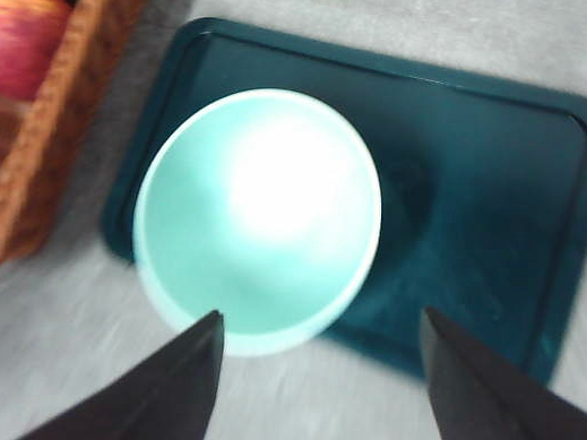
Looking at the point at (400, 384) and the point at (46, 298), what sits nearer the lens is the point at (400, 384).
distance from the point at (277, 33) to the point at (452, 365) is roughly 261 millimetres
Looking through the camera, the point at (388, 283) is about 271 millimetres away.
In the real scene, the point at (400, 384) and the point at (173, 171) are separated by 162 millimetres, point to point.
Measured from the camera, the point at (277, 33) is 312 millimetres away.
The estimated depth of the point at (241, 232) from the camera is 295 millimetres.
